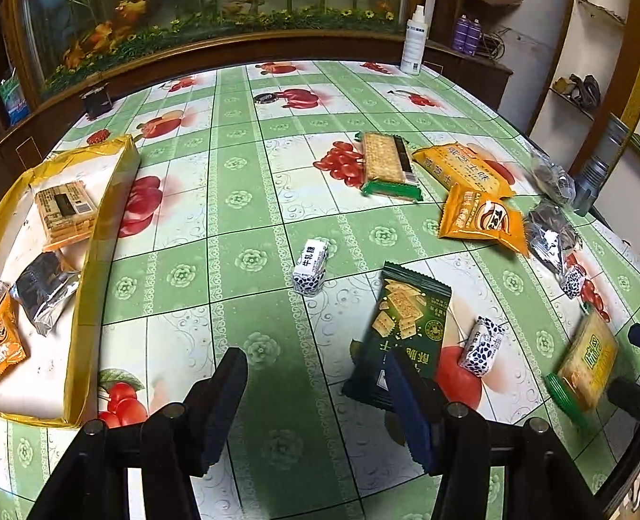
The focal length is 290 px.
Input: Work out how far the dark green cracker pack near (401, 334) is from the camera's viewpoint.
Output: 16.3 centimeters
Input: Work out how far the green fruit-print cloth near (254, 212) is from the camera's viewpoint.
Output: 23.1 centimeters
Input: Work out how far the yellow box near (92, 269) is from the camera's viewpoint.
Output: 15.8 centimeters
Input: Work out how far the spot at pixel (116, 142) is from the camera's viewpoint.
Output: 25.1 centimeters
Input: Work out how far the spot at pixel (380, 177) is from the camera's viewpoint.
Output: 23.6 centimeters
